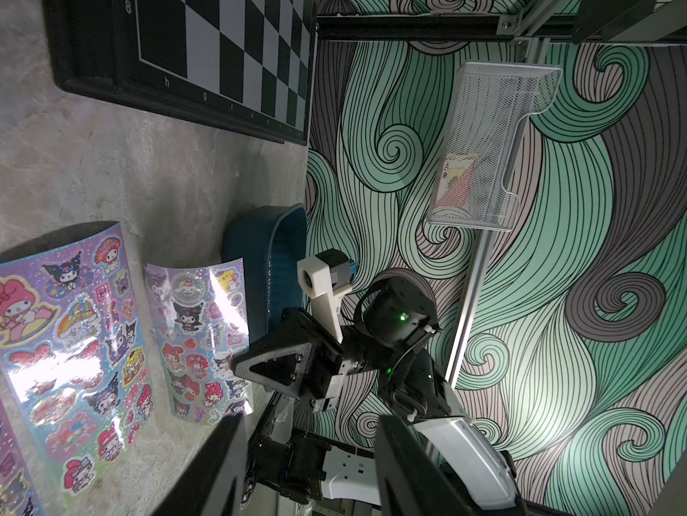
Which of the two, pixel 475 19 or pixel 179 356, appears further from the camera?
pixel 475 19

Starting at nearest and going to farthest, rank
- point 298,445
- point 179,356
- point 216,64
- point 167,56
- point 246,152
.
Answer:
point 167,56, point 216,64, point 179,356, point 246,152, point 298,445

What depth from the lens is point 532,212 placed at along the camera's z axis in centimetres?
67.5

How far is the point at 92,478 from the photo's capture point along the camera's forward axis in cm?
19.5

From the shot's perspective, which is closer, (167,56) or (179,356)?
(167,56)

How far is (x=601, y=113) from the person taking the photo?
619mm

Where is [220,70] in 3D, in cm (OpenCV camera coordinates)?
(-9.8, -13.9, 22.1)

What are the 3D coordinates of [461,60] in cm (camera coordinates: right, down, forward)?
(23.5, -37.4, 62.4)

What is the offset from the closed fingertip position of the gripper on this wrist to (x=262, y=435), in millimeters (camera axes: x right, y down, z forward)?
(-153, 281, 466)

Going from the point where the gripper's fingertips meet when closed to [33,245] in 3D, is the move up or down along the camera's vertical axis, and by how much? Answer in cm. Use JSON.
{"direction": "up", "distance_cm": 5.9}

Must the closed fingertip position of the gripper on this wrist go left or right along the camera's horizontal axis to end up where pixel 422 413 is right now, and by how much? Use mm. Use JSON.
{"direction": "right", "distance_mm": 105}

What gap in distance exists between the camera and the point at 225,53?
22.4cm

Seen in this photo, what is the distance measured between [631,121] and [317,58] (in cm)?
62.7

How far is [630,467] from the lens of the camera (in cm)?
78.2

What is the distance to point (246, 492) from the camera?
19.24 inches

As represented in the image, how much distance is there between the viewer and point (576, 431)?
779mm

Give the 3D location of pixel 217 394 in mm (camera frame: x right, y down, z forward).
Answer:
(-123, 124, 266)

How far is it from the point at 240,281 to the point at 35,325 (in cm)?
13.7

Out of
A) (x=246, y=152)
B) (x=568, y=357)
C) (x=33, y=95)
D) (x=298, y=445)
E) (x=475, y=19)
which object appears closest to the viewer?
(x=33, y=95)

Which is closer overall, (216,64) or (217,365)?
(216,64)

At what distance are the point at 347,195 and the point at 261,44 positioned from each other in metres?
0.448

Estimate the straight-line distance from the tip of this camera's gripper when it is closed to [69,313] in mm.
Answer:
176

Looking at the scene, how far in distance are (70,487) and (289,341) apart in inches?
7.58

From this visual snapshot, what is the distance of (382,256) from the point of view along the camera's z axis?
744 mm

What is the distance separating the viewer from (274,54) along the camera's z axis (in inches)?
12.26

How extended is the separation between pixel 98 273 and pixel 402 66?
2.191 ft

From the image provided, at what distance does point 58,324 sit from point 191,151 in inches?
6.63
